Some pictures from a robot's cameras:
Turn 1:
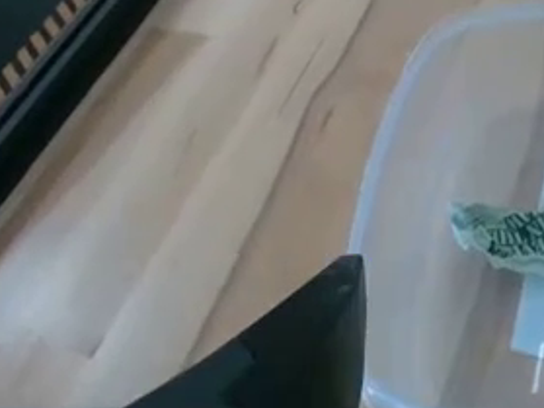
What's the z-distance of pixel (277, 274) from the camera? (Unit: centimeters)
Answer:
24.4
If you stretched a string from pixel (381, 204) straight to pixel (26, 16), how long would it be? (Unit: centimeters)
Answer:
207.8
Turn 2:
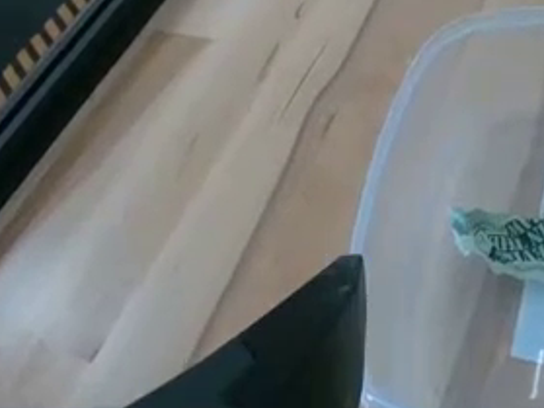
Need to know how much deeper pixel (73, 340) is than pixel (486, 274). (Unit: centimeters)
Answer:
5.9
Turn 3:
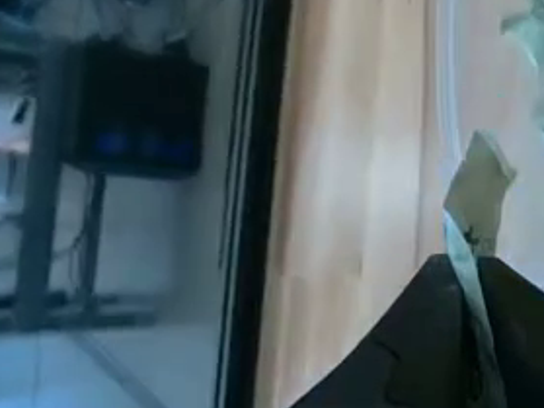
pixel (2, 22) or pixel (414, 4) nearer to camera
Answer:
pixel (414, 4)
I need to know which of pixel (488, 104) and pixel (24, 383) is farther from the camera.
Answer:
pixel (24, 383)
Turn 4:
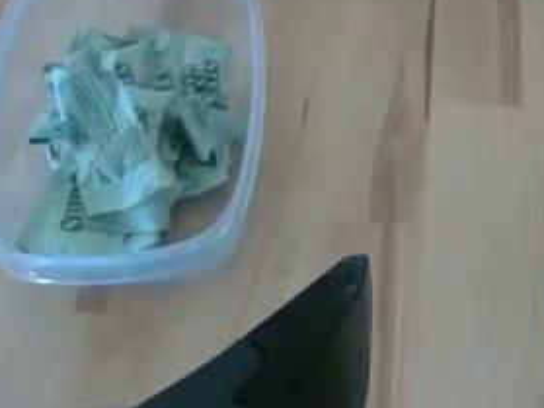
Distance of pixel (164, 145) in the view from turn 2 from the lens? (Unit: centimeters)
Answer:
30.8
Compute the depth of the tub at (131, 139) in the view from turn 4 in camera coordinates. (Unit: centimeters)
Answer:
24.2
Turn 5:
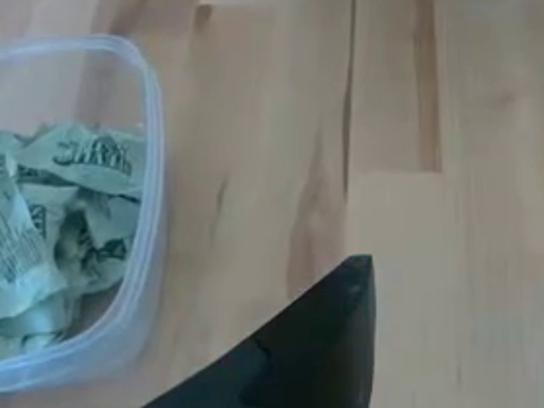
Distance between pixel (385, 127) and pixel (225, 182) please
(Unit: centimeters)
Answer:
7.9
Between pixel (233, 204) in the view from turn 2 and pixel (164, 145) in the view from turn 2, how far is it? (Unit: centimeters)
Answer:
5.5
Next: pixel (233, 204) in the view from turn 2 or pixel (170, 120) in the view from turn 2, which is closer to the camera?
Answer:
pixel (233, 204) in the view from turn 2
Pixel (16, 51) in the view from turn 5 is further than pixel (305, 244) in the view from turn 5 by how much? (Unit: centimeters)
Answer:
8.4
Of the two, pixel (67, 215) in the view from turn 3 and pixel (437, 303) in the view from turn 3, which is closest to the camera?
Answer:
pixel (437, 303) in the view from turn 3
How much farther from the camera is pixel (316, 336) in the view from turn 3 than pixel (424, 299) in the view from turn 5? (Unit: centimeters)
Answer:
8.8
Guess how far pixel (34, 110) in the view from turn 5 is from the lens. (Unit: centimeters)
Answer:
33.4
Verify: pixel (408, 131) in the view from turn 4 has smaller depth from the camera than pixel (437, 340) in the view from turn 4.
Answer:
No
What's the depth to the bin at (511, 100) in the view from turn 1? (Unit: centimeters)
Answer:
24.1
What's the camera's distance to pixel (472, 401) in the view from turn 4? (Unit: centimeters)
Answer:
22.8
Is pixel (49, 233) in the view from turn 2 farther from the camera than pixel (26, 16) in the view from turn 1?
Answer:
No
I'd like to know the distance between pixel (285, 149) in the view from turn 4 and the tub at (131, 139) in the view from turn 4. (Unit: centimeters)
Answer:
6.8
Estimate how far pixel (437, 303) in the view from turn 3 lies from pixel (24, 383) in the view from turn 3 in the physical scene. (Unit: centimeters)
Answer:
371.1
